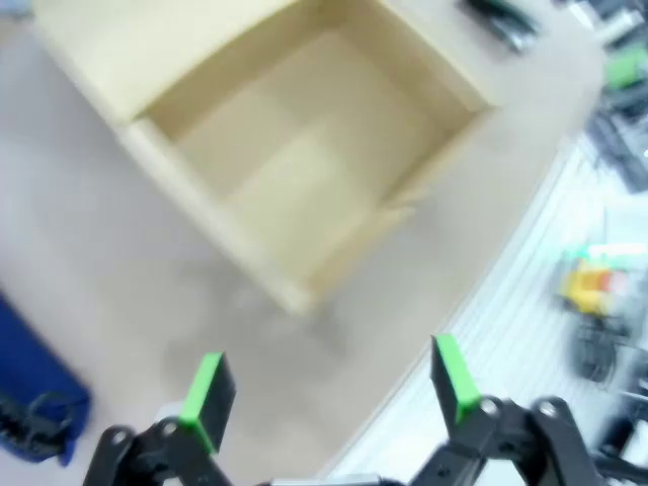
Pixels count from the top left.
The box @ column 295, row 152: less than 150 mm from camera?
no
The pouch @ column 30, row 389: less than 500 mm from camera?
yes
Pixel column 140, row 62: less than 380 mm from camera?
yes
Pixel column 392, row 129: less than 920 mm from camera?
yes
Pixel column 184, row 183: less than 160 mm from camera?
no
Pixel column 236, row 191: less than 200 mm from camera?
no
